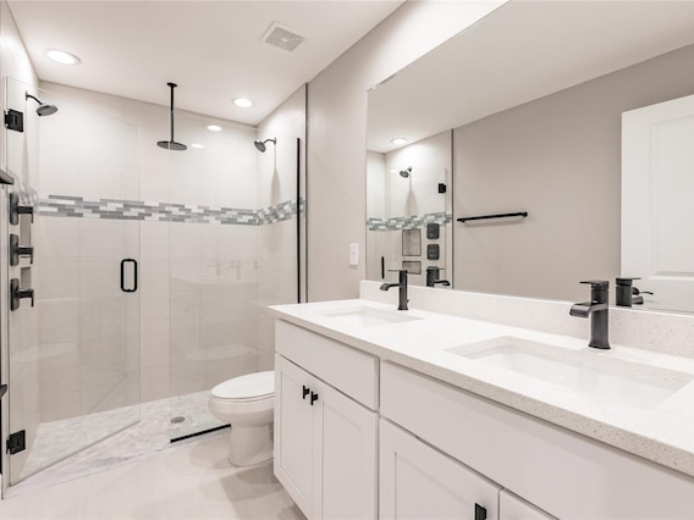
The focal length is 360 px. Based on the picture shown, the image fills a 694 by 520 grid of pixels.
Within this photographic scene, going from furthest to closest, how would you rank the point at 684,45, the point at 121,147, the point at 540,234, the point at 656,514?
1. the point at 121,147
2. the point at 540,234
3. the point at 684,45
4. the point at 656,514

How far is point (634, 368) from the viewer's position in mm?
854

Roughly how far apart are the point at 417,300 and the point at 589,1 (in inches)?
49.6

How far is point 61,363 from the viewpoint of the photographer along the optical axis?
2.36 meters

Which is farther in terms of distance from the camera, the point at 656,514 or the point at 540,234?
the point at 540,234

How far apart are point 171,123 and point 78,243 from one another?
1110 mm

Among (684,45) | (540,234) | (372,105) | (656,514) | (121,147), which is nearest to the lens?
(656,514)

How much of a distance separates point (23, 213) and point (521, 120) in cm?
255

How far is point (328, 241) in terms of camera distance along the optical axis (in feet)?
7.85

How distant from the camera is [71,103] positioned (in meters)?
2.34

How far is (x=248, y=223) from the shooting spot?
9.71 ft

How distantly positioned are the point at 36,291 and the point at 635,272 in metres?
2.95

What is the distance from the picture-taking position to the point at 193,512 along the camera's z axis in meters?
1.67

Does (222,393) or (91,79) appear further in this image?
(91,79)

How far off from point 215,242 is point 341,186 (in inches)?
48.1

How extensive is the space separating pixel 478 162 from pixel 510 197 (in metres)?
0.21

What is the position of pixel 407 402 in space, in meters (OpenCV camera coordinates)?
(0.16, 0.38, 0.95)

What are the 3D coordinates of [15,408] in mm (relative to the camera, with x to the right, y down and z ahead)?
(-1762, 789, 1919)

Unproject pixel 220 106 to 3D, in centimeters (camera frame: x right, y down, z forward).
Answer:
(-105, -128, 300)

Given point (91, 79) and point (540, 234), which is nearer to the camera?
point (540, 234)

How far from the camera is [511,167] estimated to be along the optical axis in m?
1.32

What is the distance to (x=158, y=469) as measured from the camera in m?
2.02

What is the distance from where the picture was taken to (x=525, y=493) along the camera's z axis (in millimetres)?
672
